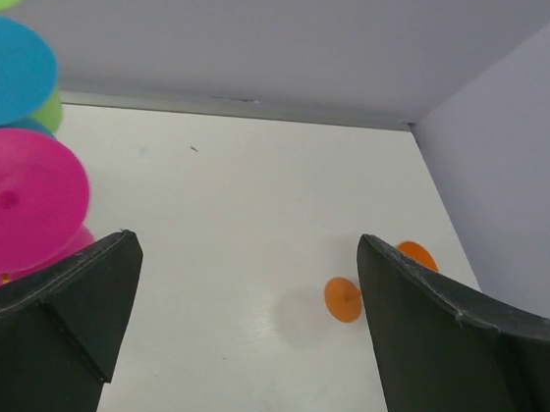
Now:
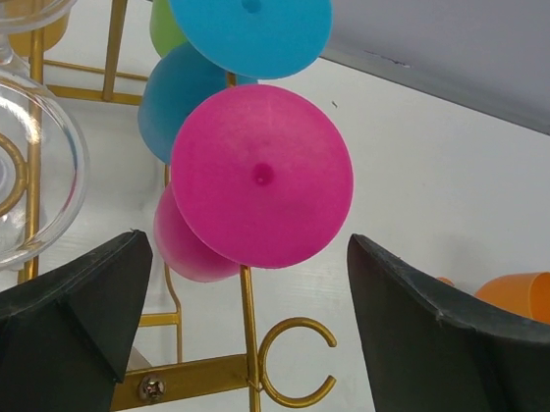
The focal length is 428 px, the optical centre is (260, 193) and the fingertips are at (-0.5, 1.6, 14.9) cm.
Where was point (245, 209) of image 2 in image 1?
out of view
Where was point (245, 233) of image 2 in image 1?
out of view
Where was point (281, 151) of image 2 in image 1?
[23, 178]
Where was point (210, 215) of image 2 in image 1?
out of view
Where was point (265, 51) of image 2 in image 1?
[4, 105]
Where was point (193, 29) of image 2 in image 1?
out of view
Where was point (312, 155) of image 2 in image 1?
[52, 176]
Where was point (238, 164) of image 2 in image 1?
out of view
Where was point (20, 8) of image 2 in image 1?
out of view
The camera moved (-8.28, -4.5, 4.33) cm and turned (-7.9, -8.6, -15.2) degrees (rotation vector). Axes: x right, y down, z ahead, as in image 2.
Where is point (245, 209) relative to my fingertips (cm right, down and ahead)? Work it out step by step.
Same point in image 1: out of view, so can't triangulate
Estimated depth: about 16.4 cm
Right of the camera = (x - centre x) * depth / focal length = (245 - 260) * 16.4 / 428 = -0.6 cm
Down from the camera = (y - centre y) * depth / focal length = (209 - 193) * 16.4 / 428 = 0.6 cm
Offset = (right, down, depth) - fingertips = (-0.6, 0.6, 16.4) - (-0.5, 1.6, 14.9) = (-0.1, -1.0, 1.5) cm
Would the fingertips close on that exact spot? no
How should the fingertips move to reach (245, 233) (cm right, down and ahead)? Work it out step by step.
Same point in image 1: out of view, so can't triangulate
Estimated depth: about 16.2 cm
Right of the camera = (x - centre x) * depth / focal length = (245 - 260) * 16.2 / 428 = -0.6 cm
Down from the camera = (y - centre y) * depth / focal length = (233 - 193) * 16.2 / 428 = 1.5 cm
Offset = (right, down, depth) - fingertips = (-0.6, 1.5, 16.2) - (-0.5, 1.6, 14.9) = (-0.1, -0.1, 1.3) cm
Would the fingertips close on that exact spot? maybe
